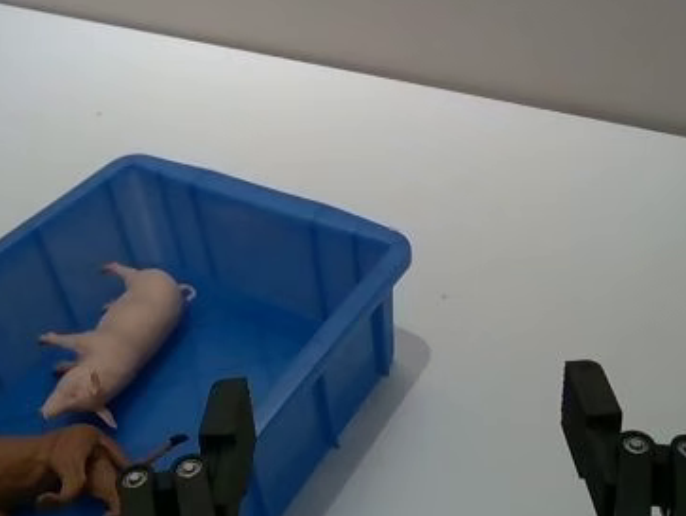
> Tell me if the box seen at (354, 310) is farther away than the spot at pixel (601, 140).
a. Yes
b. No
b
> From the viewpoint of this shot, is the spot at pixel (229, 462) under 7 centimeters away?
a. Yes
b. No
b
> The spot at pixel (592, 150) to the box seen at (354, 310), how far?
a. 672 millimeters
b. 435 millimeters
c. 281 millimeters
c
